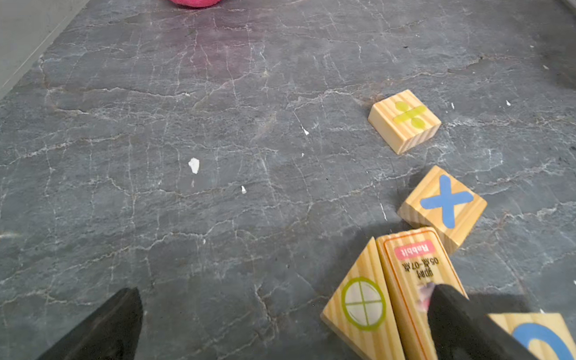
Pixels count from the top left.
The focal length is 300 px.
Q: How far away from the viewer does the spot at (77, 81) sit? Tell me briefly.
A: About 0.210 m.
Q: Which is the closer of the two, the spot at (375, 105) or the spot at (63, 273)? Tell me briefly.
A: Pretty sure it's the spot at (63, 273).
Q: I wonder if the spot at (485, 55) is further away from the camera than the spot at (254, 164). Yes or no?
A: Yes.
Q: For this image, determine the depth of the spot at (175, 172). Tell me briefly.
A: About 0.174 m.
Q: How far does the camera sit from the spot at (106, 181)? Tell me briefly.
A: 0.171 m, roughly.
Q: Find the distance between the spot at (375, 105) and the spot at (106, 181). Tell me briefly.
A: I get 0.165 m.
